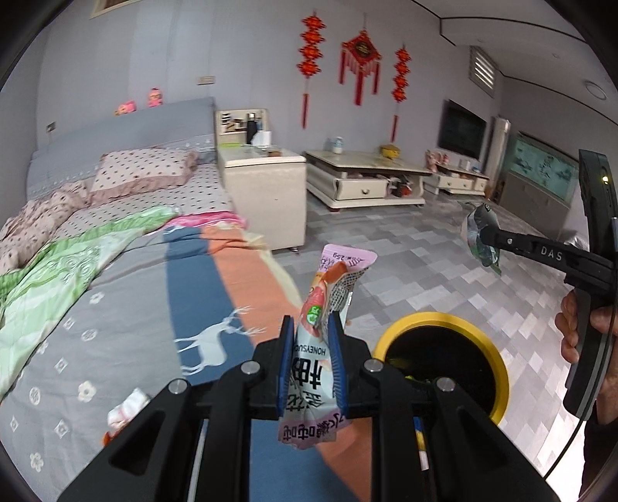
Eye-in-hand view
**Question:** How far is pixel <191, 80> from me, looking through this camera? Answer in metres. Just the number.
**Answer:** 1.55

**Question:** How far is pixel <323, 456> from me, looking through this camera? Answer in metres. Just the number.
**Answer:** 0.22

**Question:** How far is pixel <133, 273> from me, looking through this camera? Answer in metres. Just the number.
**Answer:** 0.51

